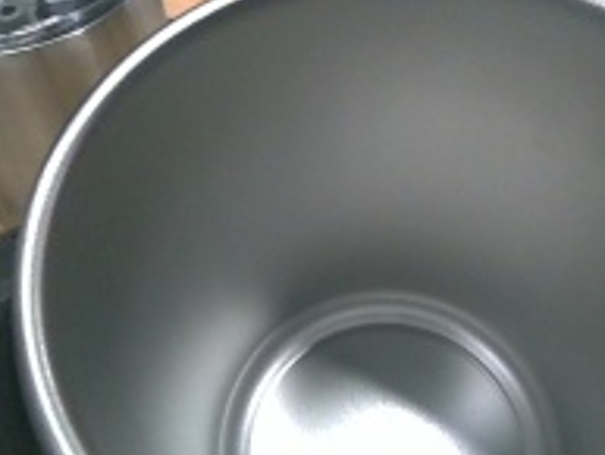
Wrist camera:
the spot at pixel column 133, row 218 camera depth - 8.4cm
distance the spot at pixel column 465, row 422 to the spot at pixel column 446, row 293 - 2.0cm
depth at the spot at pixel column 195, row 337 - 9.7cm
the spot at pixel column 471, row 152 camera depth - 9.7cm
distance camera to the spot at pixel column 496, row 117 - 9.3cm
the spot at pixel column 195, row 337 / the spot at pixel column 384, row 152 distance - 3.7cm
the spot at pixel column 384, row 152 depth from viewpoint - 9.9cm
depth to the spot at pixel column 465, row 422 - 10.4cm
